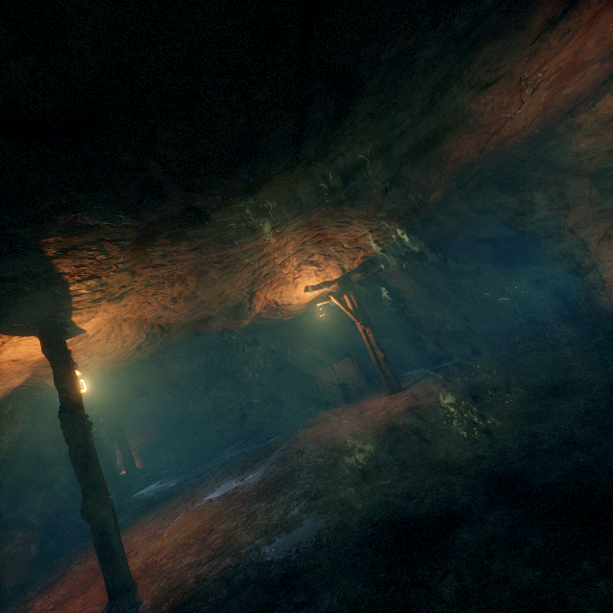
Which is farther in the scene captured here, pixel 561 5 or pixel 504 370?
pixel 504 370

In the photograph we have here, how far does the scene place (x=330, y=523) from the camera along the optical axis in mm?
4254

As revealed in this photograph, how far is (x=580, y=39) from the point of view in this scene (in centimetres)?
465

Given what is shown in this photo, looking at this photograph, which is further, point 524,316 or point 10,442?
point 524,316

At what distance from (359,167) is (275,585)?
20.4ft

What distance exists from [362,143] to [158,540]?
8631 millimetres

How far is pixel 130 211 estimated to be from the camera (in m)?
3.65

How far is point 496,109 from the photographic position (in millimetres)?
5422

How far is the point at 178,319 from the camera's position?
986 cm

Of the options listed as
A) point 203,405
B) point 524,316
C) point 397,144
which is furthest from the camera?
point 203,405

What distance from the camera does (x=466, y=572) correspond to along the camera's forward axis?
2.57m

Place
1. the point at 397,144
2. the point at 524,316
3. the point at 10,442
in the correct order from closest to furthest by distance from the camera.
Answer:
1. the point at 397,144
2. the point at 10,442
3. the point at 524,316

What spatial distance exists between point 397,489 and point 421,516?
840mm

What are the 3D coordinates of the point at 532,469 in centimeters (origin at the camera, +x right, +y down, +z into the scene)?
(259, 188, 352)

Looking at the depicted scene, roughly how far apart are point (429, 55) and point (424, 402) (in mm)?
7499

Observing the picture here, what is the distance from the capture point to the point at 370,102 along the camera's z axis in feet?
13.1

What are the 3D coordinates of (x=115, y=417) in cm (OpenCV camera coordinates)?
(-1062, 615, 1703)

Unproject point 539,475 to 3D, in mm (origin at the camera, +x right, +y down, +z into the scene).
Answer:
(2558, 1854, 3361)

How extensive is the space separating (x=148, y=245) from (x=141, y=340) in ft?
19.0

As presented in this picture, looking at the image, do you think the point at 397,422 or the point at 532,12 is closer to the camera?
the point at 532,12

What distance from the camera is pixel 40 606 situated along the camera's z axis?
5.69 metres

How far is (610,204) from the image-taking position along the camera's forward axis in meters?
8.73

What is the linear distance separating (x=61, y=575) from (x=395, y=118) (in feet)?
38.3
